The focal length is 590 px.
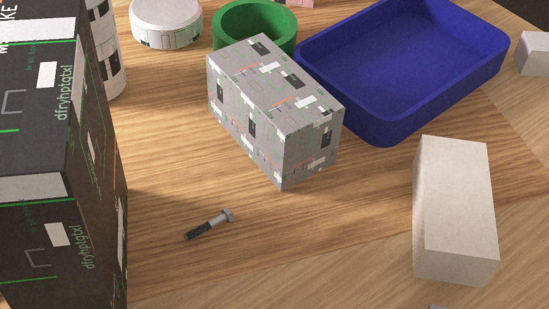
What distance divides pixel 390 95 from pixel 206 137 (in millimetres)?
209

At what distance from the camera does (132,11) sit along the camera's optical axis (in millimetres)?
675

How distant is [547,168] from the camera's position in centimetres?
58.9

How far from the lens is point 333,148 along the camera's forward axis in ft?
1.838

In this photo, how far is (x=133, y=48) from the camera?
0.686 metres

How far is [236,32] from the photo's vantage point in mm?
697

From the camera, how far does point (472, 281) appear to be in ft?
1.609

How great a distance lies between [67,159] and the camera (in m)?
0.297

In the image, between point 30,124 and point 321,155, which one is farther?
point 321,155

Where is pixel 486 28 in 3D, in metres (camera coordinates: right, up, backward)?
(0.247, 0.147, -0.684)

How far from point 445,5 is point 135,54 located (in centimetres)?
37.6

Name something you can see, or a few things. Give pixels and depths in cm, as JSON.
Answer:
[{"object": "bolt", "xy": [210, 224], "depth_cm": 51.4}, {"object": "tray", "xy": [402, 64], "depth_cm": 68.3}, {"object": "block", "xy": [453, 213], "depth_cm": 49.2}, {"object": "can", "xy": [166, 22], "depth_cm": 66.3}]

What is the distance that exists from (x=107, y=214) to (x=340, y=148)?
26.5 centimetres

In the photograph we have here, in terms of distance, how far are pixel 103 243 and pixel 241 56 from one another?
0.251m

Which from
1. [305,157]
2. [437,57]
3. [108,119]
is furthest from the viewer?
[437,57]

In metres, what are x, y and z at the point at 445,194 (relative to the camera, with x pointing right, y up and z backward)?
(0.147, -0.034, -0.505)

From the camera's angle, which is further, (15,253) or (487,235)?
(487,235)

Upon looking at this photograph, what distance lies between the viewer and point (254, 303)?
1.563 ft
